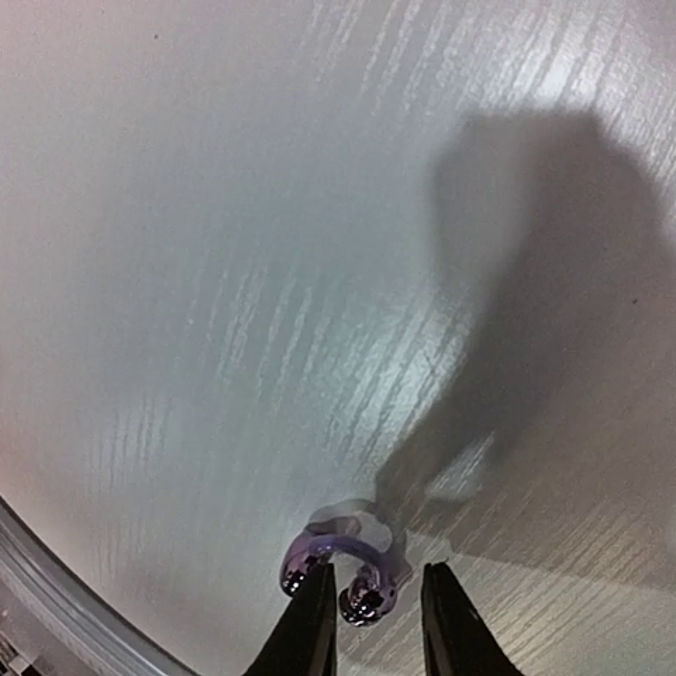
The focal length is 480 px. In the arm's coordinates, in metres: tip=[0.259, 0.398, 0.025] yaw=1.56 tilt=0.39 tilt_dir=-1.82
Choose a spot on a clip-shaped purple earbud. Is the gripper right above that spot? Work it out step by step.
Clip-shaped purple earbud: at (368, 599)
Spot straight below the gripper: (403, 534)
Gap right in the picture ≈ -0.005 m
Gap up in the picture ≈ -0.013 m
Picture right, in the arm's axes = (cos(yaw), sin(yaw)) = (cos(1.56), sin(1.56)) = (0.011, 1.000)
Picture up, in the arm's axes = (-sin(yaw), cos(yaw)) = (-1.000, 0.011)
Move = gap right * picture right + gap up * picture up = -0.005 * (0.011, 1.000) + (-0.013) * (-1.000, 0.011) = (0.013, -0.005) m
Target = tip + move = (0.259, 0.398) + (0.013, -0.005) = (0.272, 0.393) m
Length of the move = sqrt(0.013^2 + (-0.005)^2) = 0.014 m
Lined up (within 0.02 m)? 0.014 < 0.02, so yes
